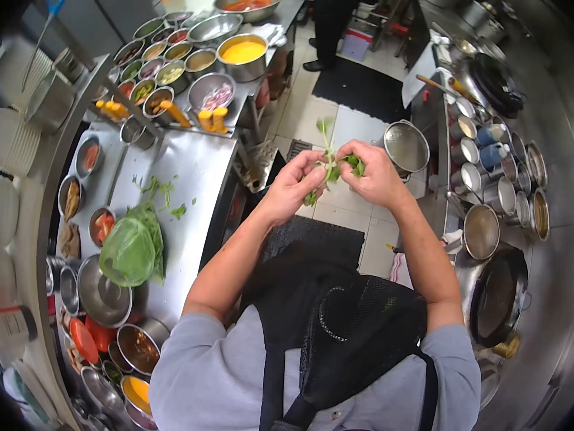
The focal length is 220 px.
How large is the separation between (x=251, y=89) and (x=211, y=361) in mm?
785

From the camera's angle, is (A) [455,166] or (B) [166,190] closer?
(B) [166,190]

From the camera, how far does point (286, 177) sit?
1.139 feet

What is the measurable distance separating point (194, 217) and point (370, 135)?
1508 mm

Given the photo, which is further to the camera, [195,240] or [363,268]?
[363,268]

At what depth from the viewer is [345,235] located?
4.947 feet

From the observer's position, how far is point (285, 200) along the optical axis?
0.347 m

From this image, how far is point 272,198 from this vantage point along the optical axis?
0.351 m

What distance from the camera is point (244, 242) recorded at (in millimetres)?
355

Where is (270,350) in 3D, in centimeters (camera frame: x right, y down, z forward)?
(-1.8, 14.2, 20.3)

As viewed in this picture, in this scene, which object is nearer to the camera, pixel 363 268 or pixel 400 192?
pixel 400 192

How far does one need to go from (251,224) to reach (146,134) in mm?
541

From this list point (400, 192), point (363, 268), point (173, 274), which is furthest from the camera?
point (363, 268)

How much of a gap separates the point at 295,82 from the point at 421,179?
4.445ft

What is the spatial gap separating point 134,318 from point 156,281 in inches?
6.89

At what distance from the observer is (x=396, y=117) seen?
161.3cm

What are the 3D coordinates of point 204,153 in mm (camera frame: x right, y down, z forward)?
(-268, -200, 657)

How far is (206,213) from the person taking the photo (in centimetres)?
62.3

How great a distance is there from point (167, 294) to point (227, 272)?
1.354 ft

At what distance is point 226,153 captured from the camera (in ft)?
2.142

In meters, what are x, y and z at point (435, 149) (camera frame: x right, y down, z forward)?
(0.734, -0.328, 0.879)

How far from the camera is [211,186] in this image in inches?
25.02

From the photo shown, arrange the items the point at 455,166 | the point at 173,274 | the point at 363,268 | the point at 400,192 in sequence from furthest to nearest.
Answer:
the point at 363,268, the point at 455,166, the point at 173,274, the point at 400,192
